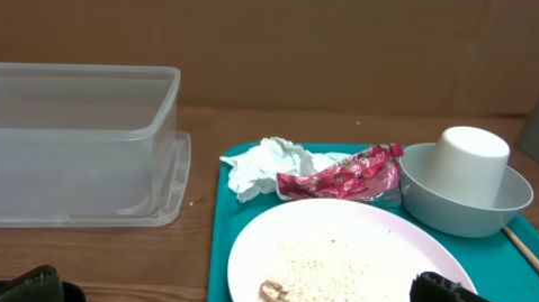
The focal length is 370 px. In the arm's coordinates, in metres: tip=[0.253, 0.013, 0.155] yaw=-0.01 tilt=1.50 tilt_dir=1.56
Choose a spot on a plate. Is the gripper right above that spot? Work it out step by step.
Plate: pixel (380, 239)
Where the gripper would land: below the picture
Offset right in the picture ≈ 0.135 m
Offset up in the picture ≈ 0.184 m
Picture right, in the arm's axes = (cos(yaw), sin(yaw)) = (cos(-0.01), sin(-0.01)) = (1.000, -0.010)
Picture up, in the arm's axes = (-sin(yaw), cos(yaw)) = (0.010, 1.000)
Move = offset right · picture right + offset up · picture up = 0.135 · (1.000, -0.010) + 0.184 · (0.010, 1.000) = (0.137, 0.183) m
Goal = tip + move = (0.253, 0.013) + (0.137, 0.183) = (0.390, 0.196) m
Length of the move = √(0.137² + 0.183²) = 0.229 m
Lined up (within 0.02 m)? 0.229 ≥ 0.02, so no
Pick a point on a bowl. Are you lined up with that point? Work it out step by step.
Bowl: pixel (460, 219)
Where the gripper would land: below the picture
Offset right in the picture ≈ 0.208 m
Offset up in the picture ≈ 0.194 m
Picture right, in the arm's axes = (cos(yaw), sin(yaw)) = (cos(-0.01), sin(-0.01)) = (1.000, -0.010)
Picture up, in the arm's axes = (-sin(yaw), cos(yaw)) = (0.010, 1.000)
Move = offset right · picture right + offset up · picture up = 0.208 · (1.000, -0.010) + 0.194 · (0.010, 1.000) = (0.210, 0.192) m
Goal = tip + move = (0.253, 0.013) + (0.210, 0.192) = (0.463, 0.205) m
Length of the move = √(0.210² + 0.192²) = 0.285 m
Lined up (within 0.02 m)? 0.285 ≥ 0.02, so no
